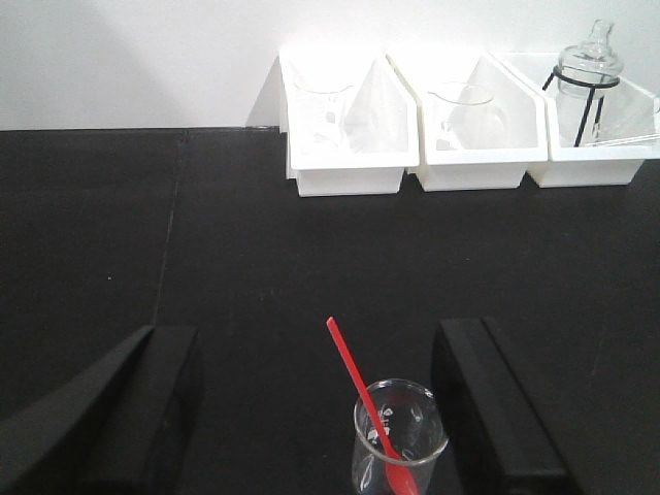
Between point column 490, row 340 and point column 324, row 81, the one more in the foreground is point column 490, row 340.
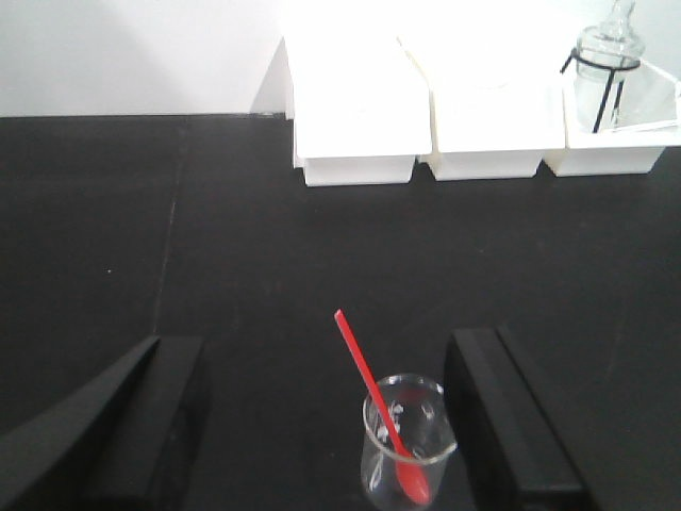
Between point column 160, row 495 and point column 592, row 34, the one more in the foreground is point column 160, row 495.
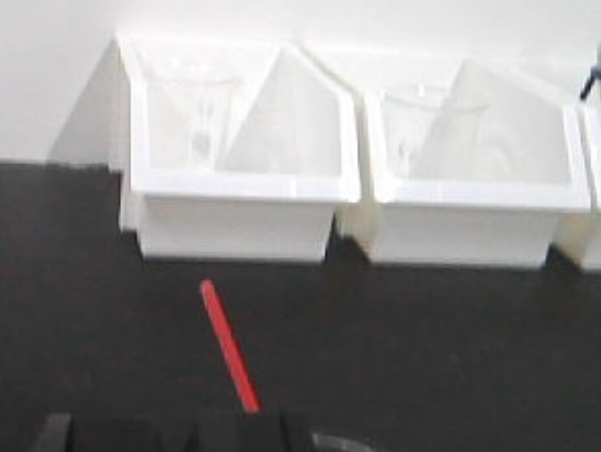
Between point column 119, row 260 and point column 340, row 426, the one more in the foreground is point column 340, row 426.
